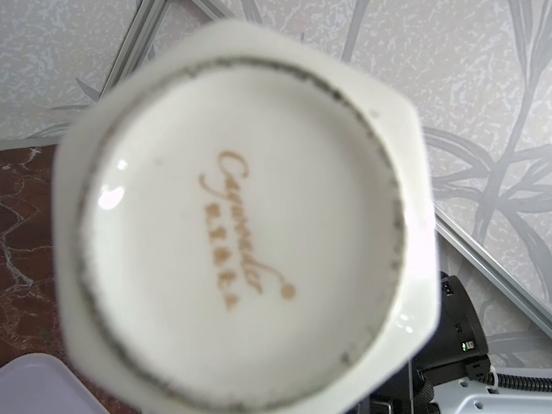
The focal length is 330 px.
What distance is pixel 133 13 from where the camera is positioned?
632mm

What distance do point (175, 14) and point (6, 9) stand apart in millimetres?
269

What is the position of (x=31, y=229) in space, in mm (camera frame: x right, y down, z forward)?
(-360, 32, 482)

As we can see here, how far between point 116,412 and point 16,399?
0.104 metres

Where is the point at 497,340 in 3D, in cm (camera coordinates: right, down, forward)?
(41.6, 23.5, 60.7)

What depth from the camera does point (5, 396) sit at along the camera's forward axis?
1.097ft

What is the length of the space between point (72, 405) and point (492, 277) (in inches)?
25.10

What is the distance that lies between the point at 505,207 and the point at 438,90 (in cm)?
21.8

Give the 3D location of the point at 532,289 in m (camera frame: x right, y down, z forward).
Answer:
(0.452, 0.136, 0.569)

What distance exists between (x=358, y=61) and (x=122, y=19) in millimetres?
446

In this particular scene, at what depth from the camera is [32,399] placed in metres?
0.346

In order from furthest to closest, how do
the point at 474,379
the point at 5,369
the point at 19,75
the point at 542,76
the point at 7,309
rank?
1. the point at 19,75
2. the point at 542,76
3. the point at 7,309
4. the point at 5,369
5. the point at 474,379

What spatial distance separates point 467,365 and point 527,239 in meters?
0.429

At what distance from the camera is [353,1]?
1.804 feet

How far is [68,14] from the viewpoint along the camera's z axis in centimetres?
53.6

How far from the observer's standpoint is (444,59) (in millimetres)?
530

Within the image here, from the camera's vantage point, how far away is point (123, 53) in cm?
66.6

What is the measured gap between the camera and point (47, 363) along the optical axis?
0.374 metres

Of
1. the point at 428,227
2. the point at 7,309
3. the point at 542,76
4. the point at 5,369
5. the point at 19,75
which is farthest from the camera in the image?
the point at 19,75

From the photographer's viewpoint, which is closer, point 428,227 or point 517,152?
point 428,227

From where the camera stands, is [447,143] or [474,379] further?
[447,143]

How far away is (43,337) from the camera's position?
397 millimetres

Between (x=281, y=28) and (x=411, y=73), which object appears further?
(x=281, y=28)
